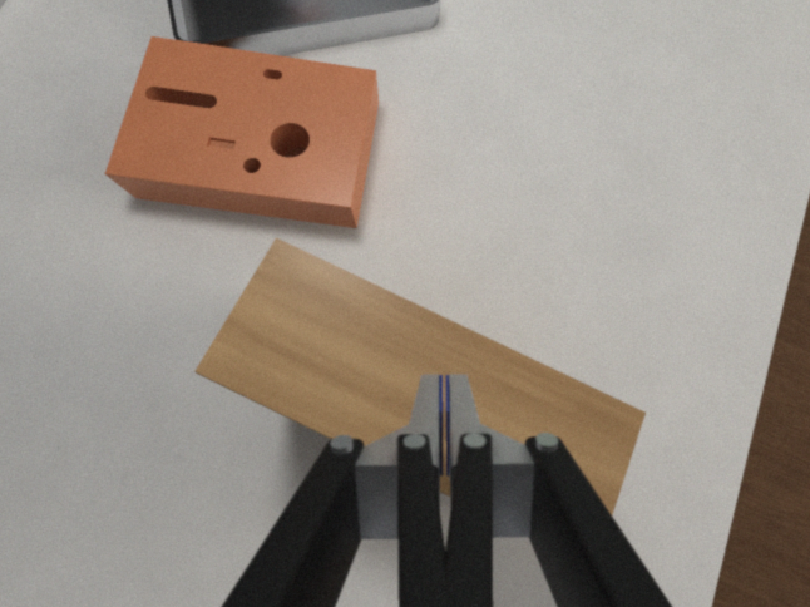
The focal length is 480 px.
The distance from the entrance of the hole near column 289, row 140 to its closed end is 3.0 centimeters.
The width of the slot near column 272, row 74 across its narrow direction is 0.7 centimeters.
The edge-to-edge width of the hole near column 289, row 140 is 2.4 centimeters.
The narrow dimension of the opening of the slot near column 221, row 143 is 0.6 centimeters.
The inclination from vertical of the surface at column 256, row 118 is 90 deg.
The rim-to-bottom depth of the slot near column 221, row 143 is 0.3 centimeters.
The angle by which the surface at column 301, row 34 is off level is 90 deg.
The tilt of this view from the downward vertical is 12 deg.
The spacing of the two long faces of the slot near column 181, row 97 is 1.0 centimeters.
